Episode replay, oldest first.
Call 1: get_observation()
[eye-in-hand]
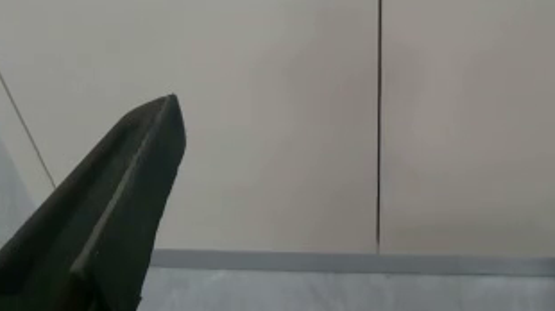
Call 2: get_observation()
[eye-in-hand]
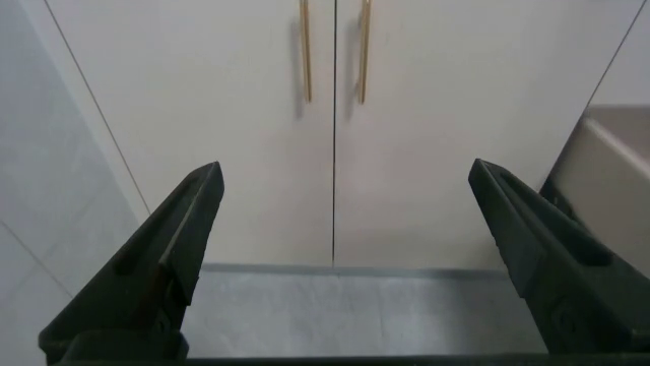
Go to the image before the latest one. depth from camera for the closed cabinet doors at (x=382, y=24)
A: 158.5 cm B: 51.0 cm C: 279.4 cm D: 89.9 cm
B
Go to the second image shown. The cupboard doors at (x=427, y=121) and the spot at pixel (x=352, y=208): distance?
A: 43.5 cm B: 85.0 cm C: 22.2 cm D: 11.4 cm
C
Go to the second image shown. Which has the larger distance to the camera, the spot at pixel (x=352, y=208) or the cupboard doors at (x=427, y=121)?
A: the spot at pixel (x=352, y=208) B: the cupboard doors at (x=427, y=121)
A
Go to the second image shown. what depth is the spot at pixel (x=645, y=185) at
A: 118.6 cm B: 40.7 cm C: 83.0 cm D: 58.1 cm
B
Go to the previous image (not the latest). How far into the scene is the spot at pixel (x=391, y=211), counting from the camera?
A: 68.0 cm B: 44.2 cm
A
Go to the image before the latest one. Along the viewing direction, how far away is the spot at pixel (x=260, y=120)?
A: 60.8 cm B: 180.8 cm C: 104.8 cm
A
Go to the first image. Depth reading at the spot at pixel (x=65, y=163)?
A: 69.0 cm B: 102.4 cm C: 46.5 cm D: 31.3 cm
A
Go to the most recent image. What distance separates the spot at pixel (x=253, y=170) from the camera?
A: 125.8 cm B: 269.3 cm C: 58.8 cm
C
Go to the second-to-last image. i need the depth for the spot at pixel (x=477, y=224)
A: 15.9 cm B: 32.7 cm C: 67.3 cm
C
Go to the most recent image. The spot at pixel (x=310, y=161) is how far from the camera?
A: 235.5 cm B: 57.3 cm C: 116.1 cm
B
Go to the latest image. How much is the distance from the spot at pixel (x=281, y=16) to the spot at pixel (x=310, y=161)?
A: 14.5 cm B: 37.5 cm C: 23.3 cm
C
